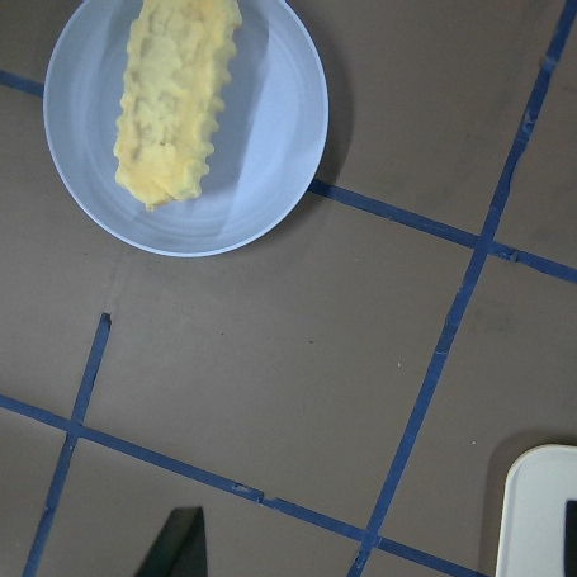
depth reading for the bread @ x=176, y=94: 14.9 inches
Vertical end effector aim correction toward the bread @ x=176, y=94 (wrist cam): up
the bread @ x=176, y=94 L/R of the jaws: left
gripper-frame in-plane gripper move to the plate @ x=270, y=126: 2.4 inches left, then 6.1 inches up
the plate @ x=270, y=126 approach depth from the gripper tips: 11.0 inches
